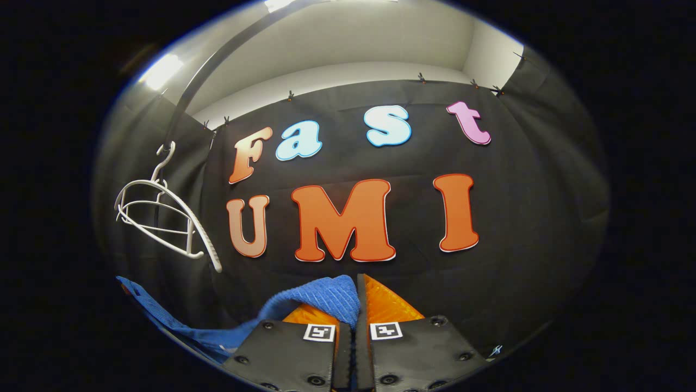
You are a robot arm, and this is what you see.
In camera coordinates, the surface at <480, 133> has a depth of 576 mm.
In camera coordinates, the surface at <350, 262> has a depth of 594 mm.
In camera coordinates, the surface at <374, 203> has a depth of 617 mm.
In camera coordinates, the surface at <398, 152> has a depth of 640 mm.
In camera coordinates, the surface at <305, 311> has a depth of 81 mm.
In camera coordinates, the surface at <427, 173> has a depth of 596 mm.
